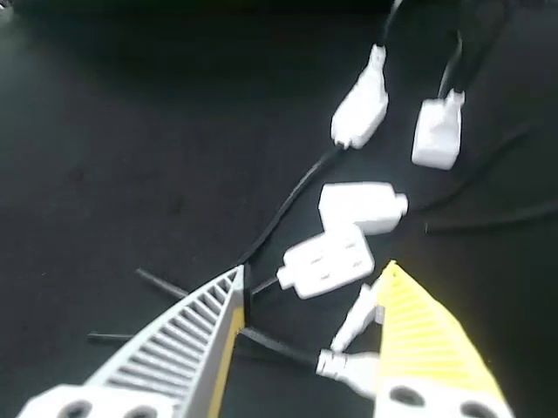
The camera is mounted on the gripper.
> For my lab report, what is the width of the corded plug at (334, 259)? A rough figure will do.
3cm
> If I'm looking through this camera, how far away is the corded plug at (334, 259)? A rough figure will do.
23cm
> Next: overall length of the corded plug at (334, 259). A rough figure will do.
6cm
